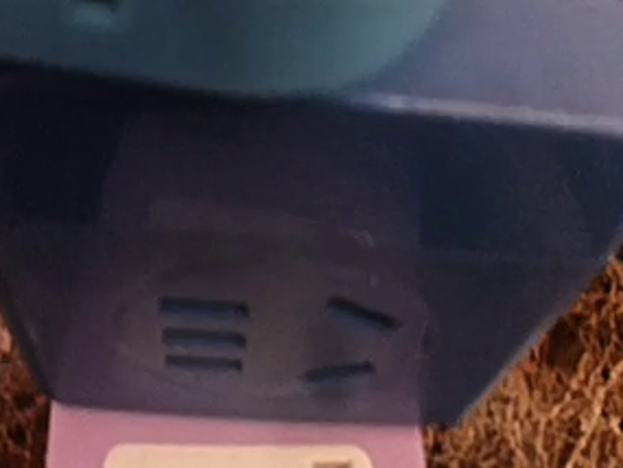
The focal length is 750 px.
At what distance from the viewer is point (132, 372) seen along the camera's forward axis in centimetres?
8.1

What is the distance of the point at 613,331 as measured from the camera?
149 mm

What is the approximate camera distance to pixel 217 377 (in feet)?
0.267

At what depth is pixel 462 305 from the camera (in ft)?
0.220

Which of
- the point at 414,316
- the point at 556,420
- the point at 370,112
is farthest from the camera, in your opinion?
the point at 556,420

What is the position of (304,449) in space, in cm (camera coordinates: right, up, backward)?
(-0.1, -2.7, -9.2)

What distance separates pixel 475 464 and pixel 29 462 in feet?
0.252

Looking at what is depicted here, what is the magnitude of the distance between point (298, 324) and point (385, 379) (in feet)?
0.052

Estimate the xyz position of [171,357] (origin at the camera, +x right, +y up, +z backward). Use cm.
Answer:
(-1.5, -1.3, -7.8)

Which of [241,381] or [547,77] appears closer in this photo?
[547,77]

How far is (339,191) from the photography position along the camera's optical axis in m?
0.054

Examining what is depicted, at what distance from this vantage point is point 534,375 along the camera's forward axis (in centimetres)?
14.0

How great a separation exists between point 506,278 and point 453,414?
0.033 m

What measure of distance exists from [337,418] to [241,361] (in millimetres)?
20

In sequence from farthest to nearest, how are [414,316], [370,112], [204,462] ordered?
[204,462] > [414,316] > [370,112]

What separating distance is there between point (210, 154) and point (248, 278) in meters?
0.016

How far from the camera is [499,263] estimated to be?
0.201 feet

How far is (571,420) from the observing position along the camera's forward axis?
0.135 meters

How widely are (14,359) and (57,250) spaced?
0.073 metres

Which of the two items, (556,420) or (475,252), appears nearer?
(475,252)

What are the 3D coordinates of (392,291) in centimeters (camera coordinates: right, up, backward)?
(0.7, -0.5, -6.6)

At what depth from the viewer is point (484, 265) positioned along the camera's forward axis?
6.2 cm

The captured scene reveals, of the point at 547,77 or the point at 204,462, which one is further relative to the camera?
the point at 204,462
